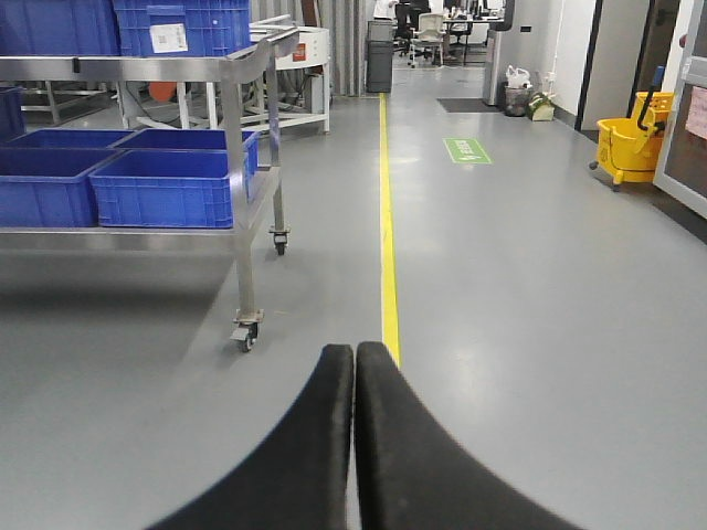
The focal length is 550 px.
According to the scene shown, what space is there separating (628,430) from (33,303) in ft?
6.576

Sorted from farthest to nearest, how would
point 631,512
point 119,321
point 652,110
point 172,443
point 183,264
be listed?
1. point 652,110
2. point 183,264
3. point 119,321
4. point 172,443
5. point 631,512

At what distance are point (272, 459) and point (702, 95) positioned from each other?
3.176 m

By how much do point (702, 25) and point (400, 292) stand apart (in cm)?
204.3

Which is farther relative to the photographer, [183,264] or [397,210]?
[397,210]

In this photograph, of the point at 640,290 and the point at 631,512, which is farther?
the point at 640,290

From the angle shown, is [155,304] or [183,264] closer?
[155,304]

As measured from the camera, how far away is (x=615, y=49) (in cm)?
457.1

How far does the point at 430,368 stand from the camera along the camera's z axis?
1689 millimetres

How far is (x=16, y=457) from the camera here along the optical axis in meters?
1.344

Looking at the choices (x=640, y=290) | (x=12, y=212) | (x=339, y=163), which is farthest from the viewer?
(x=339, y=163)

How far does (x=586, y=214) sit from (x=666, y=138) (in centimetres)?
58.3

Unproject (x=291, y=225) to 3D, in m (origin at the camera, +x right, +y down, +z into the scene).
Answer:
(-0.315, -0.110, 2.756)

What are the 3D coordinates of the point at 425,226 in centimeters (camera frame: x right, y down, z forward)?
(36.7, -10.5, 276.5)

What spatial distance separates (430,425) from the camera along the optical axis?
83mm

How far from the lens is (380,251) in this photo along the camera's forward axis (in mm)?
2495

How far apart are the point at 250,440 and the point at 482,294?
1098 millimetres

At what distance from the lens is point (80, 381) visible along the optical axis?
161.8cm

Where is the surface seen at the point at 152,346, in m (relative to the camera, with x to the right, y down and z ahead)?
(-0.652, 0.322, 1.788)

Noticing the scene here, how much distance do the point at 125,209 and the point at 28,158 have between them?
0.338m

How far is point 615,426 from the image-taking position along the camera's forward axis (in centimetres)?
146.5

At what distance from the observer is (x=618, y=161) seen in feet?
10.608

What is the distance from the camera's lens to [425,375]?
1.654 metres
